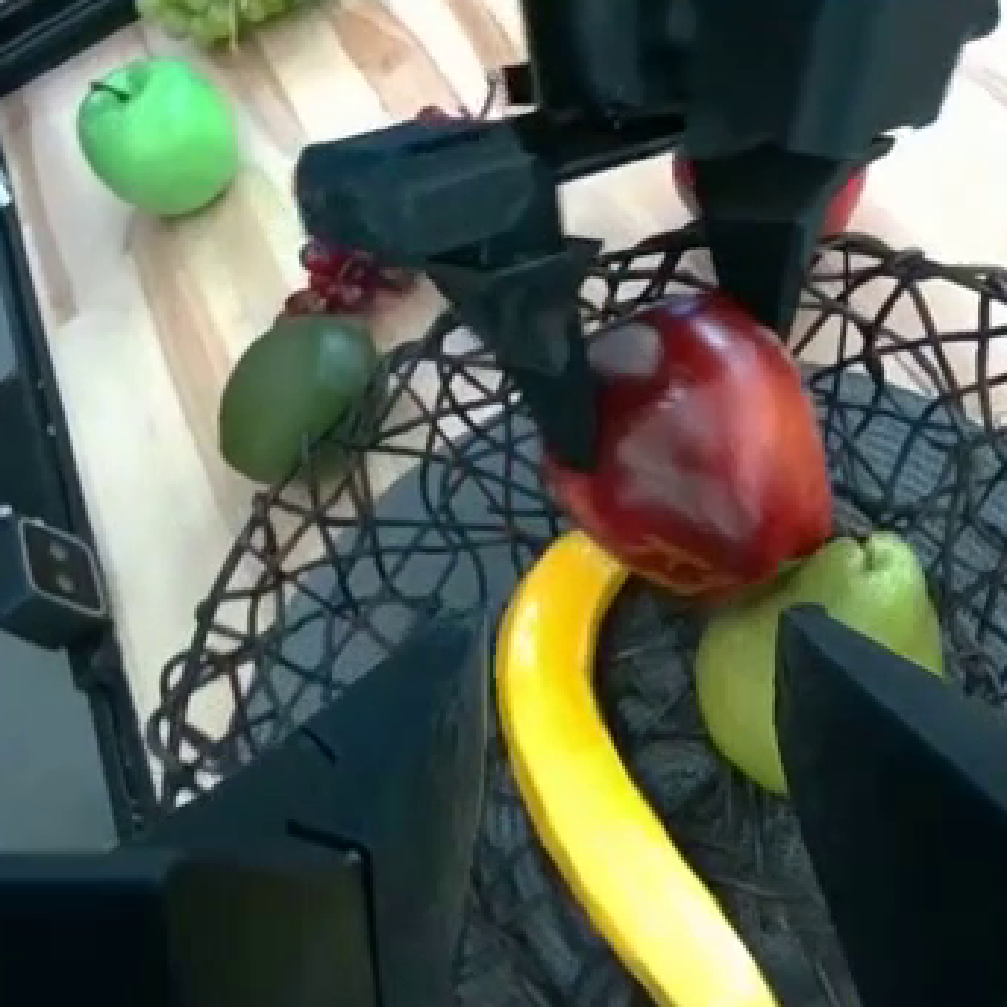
Q: Centring the green pear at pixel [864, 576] horizontally in the frame: does it need to travel right or left?
A: Left
Q: Toward which side of the frame must the green pear be moved to get to the yellow banana? Say left or right.
A: Left
Q: I'm curious, is the red fruit at pixel [700, 503] narrower than 4 inches? Yes or no?
A: Yes
Q: With the wrist camera held in place, toward which side should the red fruit at pixel [700, 503] be moved to centre it horizontally in the image?
A: Left
Q: Given the red fruit at pixel [700, 503], is the yellow banana down or up from it in the picture?
A: Down
